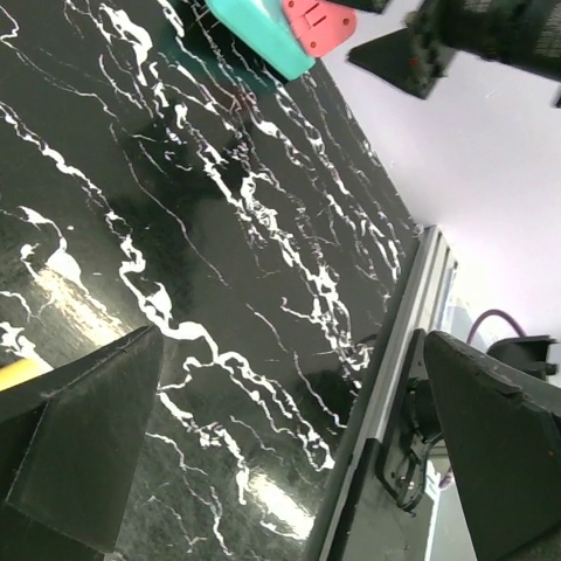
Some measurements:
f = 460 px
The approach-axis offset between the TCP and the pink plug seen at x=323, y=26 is 37.4cm.
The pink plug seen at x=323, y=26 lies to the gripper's right.
